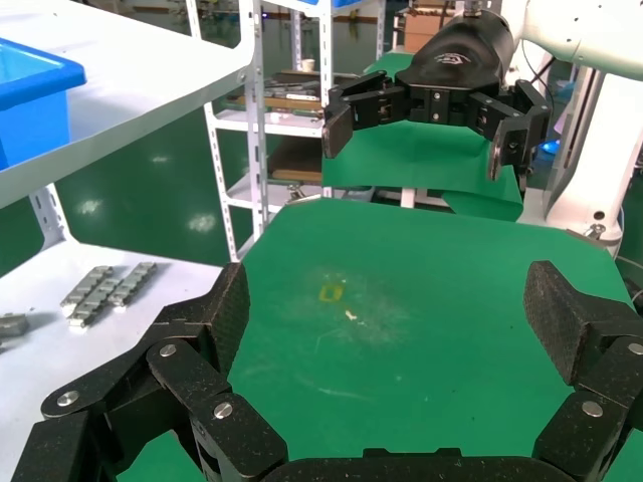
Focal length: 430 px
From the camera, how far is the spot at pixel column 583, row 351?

~12 centimeters

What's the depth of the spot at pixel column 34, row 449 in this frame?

~8 centimeters

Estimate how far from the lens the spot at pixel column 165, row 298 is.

~68 centimeters

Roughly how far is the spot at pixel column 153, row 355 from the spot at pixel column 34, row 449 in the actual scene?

~3 centimeters

